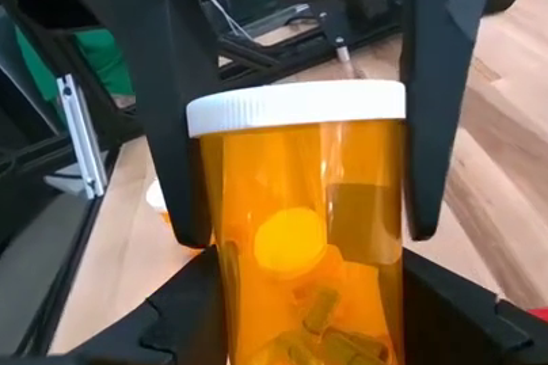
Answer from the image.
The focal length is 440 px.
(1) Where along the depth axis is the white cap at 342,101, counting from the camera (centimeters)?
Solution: Looking through the camera, the white cap at 342,101 is about 7.4 cm away.
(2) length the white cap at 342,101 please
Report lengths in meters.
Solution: In real life, the white cap at 342,101 is about 0.041 m long.
